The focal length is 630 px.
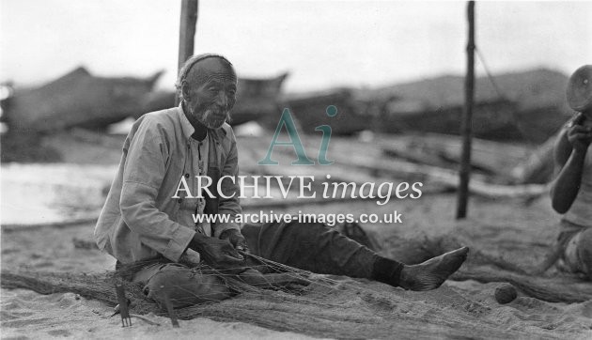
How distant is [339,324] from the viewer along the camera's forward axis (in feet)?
8.41

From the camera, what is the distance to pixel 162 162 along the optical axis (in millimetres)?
2879

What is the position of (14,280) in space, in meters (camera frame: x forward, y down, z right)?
(3.66, 0.64, -1.64)

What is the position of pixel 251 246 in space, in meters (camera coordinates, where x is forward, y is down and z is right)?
(3.52, 0.43, -0.25)

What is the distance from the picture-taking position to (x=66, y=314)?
3.07m

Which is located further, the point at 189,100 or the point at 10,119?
the point at 10,119

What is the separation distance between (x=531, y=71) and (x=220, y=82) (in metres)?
20.8

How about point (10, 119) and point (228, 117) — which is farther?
point (10, 119)

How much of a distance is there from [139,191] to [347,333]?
1.10m

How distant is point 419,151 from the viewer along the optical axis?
42.8ft

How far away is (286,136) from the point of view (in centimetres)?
1667

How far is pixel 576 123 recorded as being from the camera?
3811 mm

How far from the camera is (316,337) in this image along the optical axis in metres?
2.51

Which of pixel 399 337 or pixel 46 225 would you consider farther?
pixel 46 225

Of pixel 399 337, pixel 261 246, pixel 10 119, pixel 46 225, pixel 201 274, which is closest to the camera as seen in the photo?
pixel 399 337

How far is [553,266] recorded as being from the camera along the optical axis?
4.11m

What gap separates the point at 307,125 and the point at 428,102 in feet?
12.7

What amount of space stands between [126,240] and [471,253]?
2.32m

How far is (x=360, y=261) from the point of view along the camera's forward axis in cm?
326

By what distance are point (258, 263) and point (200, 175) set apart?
21.7 inches

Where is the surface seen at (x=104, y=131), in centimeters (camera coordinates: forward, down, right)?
(1784, -111, -544)

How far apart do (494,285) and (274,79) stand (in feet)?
39.8

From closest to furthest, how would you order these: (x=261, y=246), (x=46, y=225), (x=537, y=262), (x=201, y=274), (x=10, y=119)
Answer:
1. (x=201, y=274)
2. (x=261, y=246)
3. (x=537, y=262)
4. (x=46, y=225)
5. (x=10, y=119)
